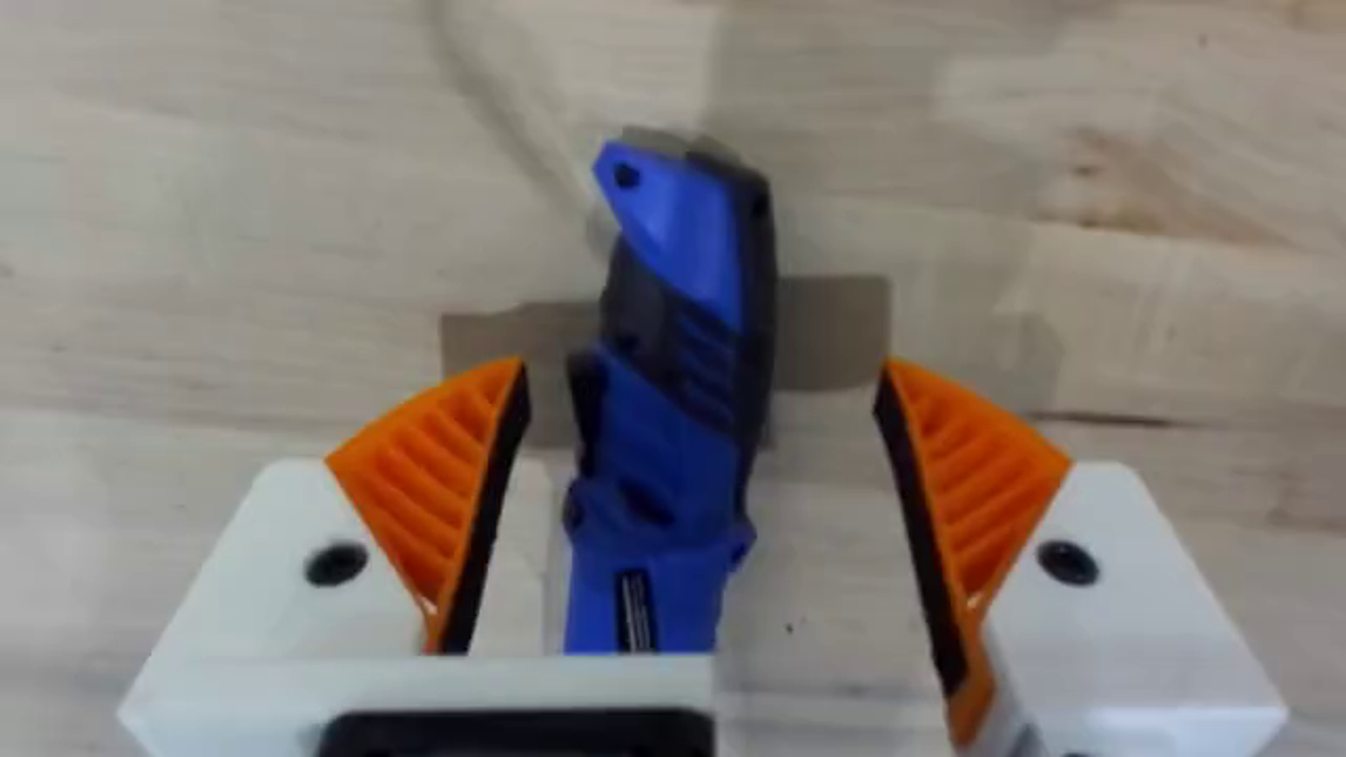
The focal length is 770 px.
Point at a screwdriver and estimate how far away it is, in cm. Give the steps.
Position in the image: (674, 421)
Endpoints: (573, 393), (765, 415)
Size in the image = sqrt((765 - 573)^2 + (415 - 393)^2) = 193 px
Physical size: about 5.4 cm
Depth = focal length * physical size / size in the image = 770 * 5.4 / 193 = 21.5 cm
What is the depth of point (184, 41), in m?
0.206
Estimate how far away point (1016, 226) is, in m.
0.230
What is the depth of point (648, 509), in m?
0.215
